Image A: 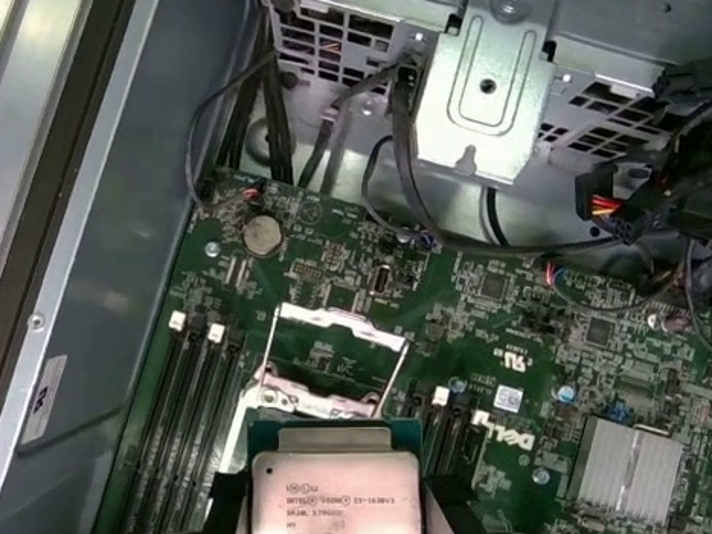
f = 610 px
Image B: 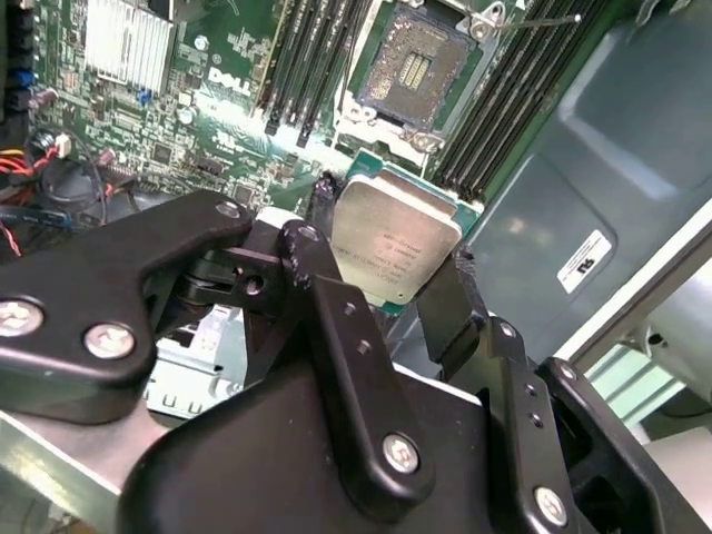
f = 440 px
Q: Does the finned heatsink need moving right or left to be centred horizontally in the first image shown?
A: left
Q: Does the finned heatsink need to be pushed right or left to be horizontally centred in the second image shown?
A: right
